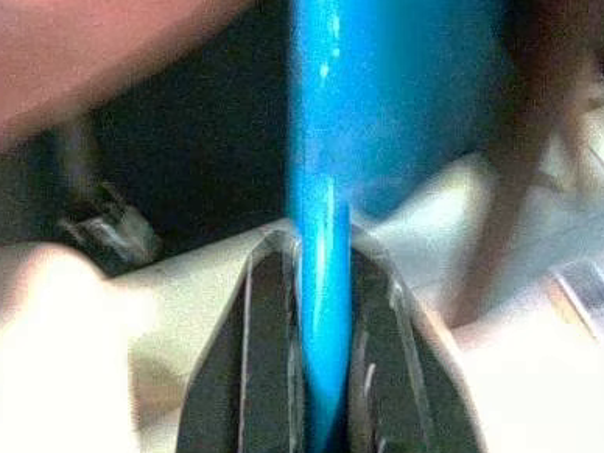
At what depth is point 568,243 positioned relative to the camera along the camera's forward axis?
2.955 feet

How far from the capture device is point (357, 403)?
7.4cm

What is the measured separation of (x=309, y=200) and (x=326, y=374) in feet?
0.082

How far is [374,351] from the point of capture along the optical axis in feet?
0.248

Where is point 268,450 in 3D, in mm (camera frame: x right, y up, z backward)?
(-4, -23, -66)

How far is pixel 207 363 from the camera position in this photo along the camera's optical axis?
7.8 cm

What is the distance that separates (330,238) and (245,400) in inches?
0.97

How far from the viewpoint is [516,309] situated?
2.839ft

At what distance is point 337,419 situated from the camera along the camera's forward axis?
0.255 feet

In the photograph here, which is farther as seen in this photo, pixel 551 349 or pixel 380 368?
pixel 551 349

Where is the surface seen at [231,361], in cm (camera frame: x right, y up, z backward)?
(-0.9, -1.6, -7.7)

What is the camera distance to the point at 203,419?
0.071 meters

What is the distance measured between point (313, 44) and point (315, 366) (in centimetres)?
4.4

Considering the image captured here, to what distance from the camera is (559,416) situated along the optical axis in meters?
0.793

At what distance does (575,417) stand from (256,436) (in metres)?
0.821
